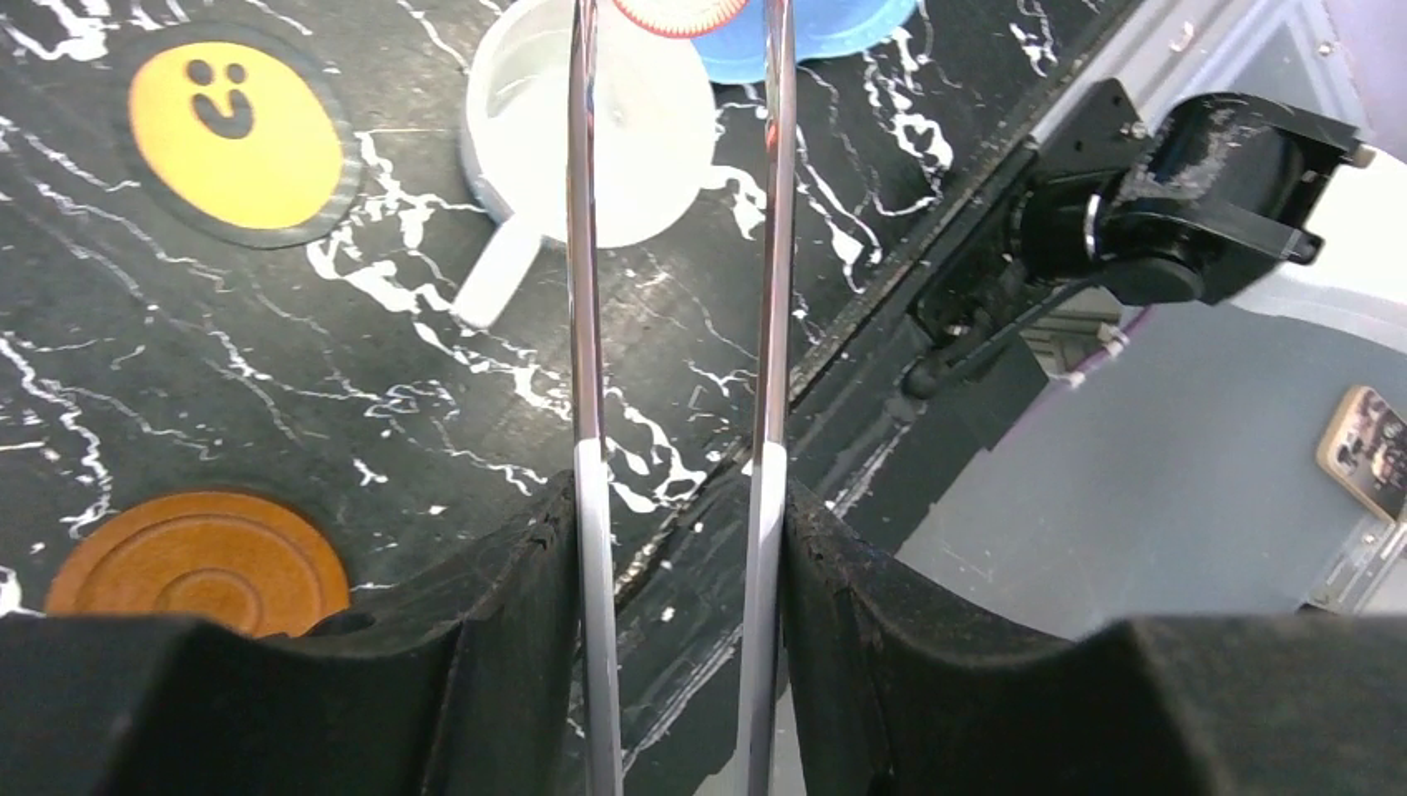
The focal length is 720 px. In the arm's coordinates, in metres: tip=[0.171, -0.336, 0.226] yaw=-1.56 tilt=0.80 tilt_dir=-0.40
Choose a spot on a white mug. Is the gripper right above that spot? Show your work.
White mug: pixel (652, 78)
Going straight down, the gripper lands at: (517, 379)
Error right in the image ≈ 0.040 m
Error up in the image ≈ 0.119 m
Image right, in the arm's axes = (cos(yaw), sin(yaw)) = (cos(-1.56), sin(-1.56)) = (0.011, -1.000)
Image up, in the arm's axes = (-sin(yaw), cos(yaw)) = (1.000, 0.011)
Move = error right × image right + error up × image up = 0.040 × (0.011, -1.000) + 0.119 × (1.000, 0.011) = (0.119, -0.039) m
New position = tip + move = (0.171, -0.336) + (0.119, -0.039) = (0.290, -0.375) m
Distance to move = √(0.119² + (-0.039)²) = 0.125 m
Lined up (within 0.02 m)? 0.125 ≥ 0.02, so no
